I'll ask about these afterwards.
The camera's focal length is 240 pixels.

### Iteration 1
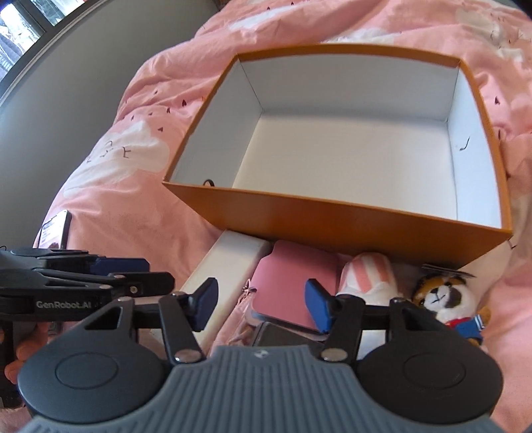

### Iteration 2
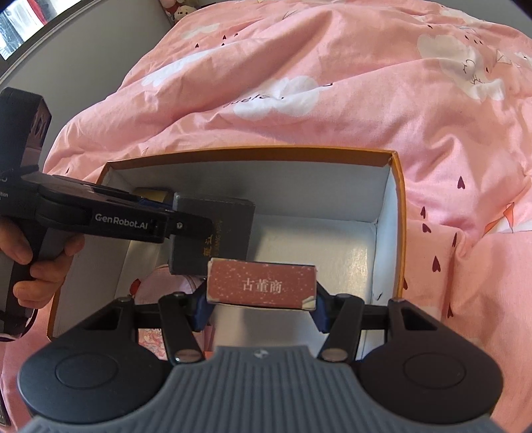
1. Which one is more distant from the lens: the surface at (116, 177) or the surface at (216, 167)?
Of the pair the surface at (116, 177) and the surface at (216, 167), the one farther out is the surface at (116, 177).
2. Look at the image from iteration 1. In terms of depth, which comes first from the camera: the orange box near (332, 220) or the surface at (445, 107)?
Comparing the orange box near (332, 220) with the surface at (445, 107), the nearer to the camera is the orange box near (332, 220).
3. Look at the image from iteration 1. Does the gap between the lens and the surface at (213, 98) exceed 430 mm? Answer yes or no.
No.
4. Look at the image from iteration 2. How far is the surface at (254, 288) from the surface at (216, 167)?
Between the surface at (254, 288) and the surface at (216, 167), the distance is 146 mm.
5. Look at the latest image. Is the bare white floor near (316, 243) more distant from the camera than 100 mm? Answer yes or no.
Yes.
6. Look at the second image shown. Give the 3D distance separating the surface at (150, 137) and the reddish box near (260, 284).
The direct distance between the surface at (150, 137) and the reddish box near (260, 284) works out to 380 mm.
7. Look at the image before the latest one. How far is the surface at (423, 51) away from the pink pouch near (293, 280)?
The Euclidean distance from the surface at (423, 51) to the pink pouch near (293, 280) measures 283 mm.
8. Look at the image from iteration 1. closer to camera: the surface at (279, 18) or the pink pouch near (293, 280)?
Weighing the surface at (279, 18) against the pink pouch near (293, 280) for camera distance, the nearer is the pink pouch near (293, 280).
